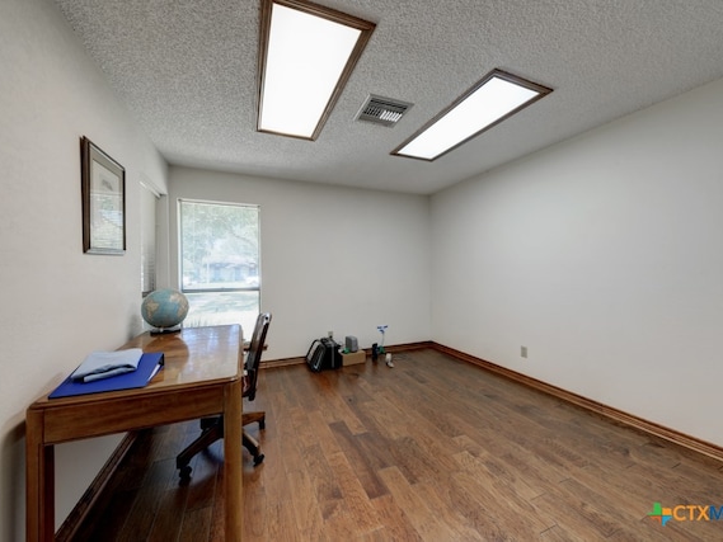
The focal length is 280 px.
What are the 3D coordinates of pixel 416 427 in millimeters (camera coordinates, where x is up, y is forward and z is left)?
(-1235, 2247, -426)

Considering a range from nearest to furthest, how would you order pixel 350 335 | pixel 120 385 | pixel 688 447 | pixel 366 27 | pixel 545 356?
pixel 120 385
pixel 366 27
pixel 688 447
pixel 545 356
pixel 350 335

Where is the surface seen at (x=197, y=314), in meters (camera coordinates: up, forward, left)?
(-0.51, 3.31, 1.94)

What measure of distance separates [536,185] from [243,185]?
3.30m

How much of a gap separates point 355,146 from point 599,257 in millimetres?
2374

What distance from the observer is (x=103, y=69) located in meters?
1.61

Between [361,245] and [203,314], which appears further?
[361,245]

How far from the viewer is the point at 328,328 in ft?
12.8

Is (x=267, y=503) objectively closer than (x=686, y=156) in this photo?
Yes

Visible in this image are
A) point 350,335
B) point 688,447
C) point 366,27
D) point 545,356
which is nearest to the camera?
point 366,27

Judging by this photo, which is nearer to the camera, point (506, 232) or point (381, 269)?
point (506, 232)

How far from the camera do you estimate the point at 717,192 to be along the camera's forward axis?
1888 millimetres

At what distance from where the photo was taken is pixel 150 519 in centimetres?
140

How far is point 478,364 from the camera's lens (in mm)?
3650

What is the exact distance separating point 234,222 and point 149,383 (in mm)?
2635

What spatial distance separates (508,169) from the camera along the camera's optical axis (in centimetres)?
326

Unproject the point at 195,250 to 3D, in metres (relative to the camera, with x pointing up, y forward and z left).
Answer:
(0.24, 3.29, 1.96)

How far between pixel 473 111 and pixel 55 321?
110 inches

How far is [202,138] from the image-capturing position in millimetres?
2501

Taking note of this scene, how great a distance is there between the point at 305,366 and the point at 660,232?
11.9ft

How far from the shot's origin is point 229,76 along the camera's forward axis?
1.71m

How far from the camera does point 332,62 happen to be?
64.6 inches

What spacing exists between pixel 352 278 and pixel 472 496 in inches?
112
